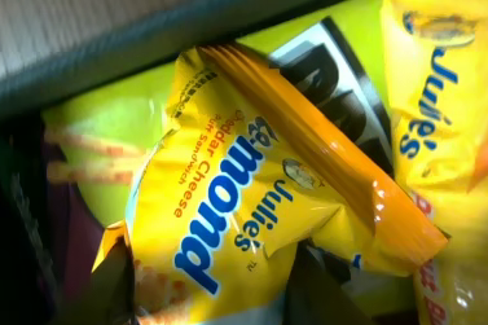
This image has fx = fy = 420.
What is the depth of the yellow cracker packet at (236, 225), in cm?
8.2
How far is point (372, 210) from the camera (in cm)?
8.0
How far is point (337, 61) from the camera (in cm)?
9.7
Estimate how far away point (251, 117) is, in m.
0.087
